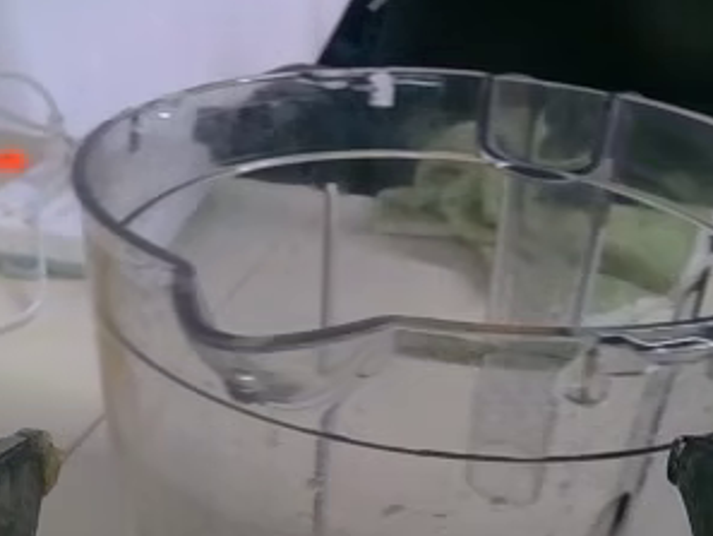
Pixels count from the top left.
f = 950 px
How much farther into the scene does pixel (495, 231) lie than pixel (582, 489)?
It's 10.7 centimetres deeper.
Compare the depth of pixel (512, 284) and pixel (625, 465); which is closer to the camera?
Pixel (625, 465) is in front.
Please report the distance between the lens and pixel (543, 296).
Pixel (543, 296) sits about 22.0 centimetres away.
